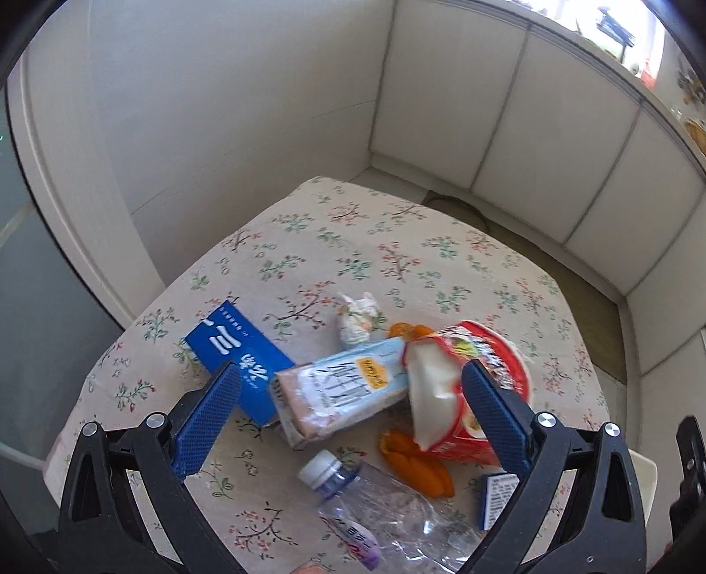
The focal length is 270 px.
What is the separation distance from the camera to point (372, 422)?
0.717 feet

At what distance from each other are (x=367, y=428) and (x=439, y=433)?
0.082 metres

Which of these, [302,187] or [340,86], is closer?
[302,187]

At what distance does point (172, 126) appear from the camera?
27.8 cm

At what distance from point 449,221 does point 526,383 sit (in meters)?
0.272

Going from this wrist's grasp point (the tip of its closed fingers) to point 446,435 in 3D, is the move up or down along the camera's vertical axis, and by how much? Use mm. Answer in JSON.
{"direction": "down", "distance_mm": 58}

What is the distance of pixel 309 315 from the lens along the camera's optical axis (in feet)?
0.904

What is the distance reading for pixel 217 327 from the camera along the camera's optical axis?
21.0cm

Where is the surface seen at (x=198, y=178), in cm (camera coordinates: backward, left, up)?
(-38.0, 26.0, 18.7)

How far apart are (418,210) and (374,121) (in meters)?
0.648

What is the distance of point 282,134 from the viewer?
506 millimetres

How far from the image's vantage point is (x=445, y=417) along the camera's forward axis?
0.152 m

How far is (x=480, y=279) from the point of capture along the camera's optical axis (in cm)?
32.7

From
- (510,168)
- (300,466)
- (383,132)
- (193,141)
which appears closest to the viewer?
(300,466)

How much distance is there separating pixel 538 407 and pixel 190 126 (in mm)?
603

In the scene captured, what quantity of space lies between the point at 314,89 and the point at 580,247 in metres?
0.979

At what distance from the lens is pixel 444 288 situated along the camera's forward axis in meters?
0.309

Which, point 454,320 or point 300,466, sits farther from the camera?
point 454,320

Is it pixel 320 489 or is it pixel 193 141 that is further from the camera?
pixel 193 141

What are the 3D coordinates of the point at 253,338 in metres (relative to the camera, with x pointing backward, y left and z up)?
(-0.210, 0.081, -0.040)

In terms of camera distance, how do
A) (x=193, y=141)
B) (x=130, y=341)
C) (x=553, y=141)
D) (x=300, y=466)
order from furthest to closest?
(x=553, y=141), (x=193, y=141), (x=130, y=341), (x=300, y=466)

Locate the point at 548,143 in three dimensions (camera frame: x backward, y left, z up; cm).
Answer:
(-57.1, -58.4, 43.6)

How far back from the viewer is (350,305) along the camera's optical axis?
0.259 m

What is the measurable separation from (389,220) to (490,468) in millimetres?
329

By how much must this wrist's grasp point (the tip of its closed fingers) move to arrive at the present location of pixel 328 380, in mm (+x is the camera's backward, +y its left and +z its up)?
(-47, 16, -27)

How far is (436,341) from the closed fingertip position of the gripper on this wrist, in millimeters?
82

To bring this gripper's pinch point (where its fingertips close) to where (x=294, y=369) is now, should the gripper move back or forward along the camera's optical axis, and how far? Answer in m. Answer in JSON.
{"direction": "forward", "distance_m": 0.039}
